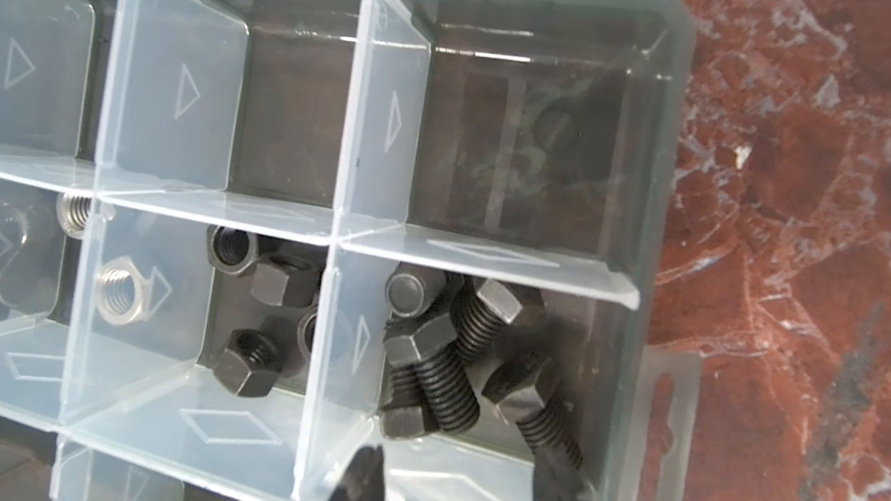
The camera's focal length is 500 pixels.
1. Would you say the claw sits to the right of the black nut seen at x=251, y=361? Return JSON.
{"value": true}
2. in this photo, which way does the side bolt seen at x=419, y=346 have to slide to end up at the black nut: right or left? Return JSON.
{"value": "left"}
